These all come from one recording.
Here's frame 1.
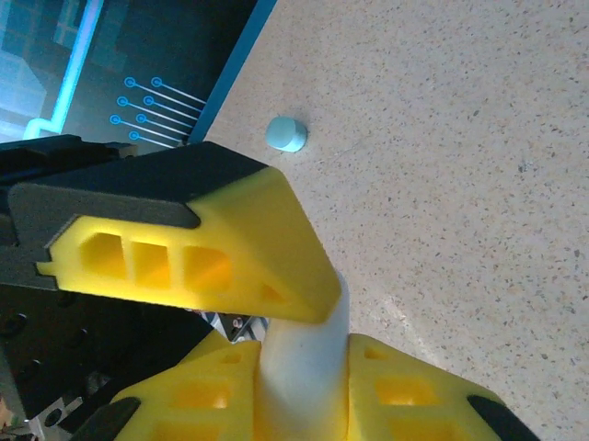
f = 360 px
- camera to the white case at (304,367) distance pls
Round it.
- roughly 0.08 m
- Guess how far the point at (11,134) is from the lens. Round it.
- roughly 0.57 m
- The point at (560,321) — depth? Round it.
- roughly 0.24 m
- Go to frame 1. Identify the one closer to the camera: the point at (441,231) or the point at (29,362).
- the point at (29,362)
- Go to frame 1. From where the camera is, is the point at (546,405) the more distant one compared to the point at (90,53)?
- nope
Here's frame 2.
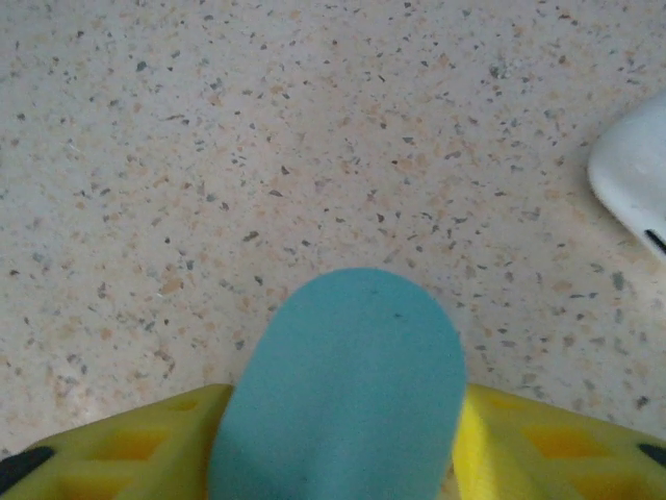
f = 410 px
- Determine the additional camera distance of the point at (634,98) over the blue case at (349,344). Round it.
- roughly 0.05 m
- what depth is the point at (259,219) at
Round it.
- roughly 0.11 m
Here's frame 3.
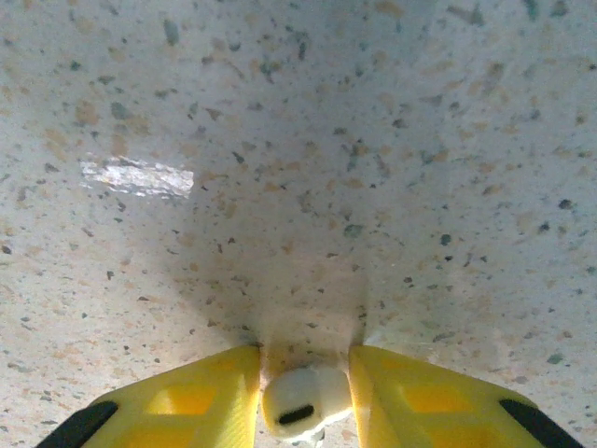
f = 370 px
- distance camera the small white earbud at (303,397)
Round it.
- roughly 0.08 m
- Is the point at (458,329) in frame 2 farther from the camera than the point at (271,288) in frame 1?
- yep
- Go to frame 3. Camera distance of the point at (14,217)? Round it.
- roughly 0.07 m
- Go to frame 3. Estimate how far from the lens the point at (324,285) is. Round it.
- roughly 0.08 m
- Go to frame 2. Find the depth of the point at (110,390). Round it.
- roughly 0.10 m
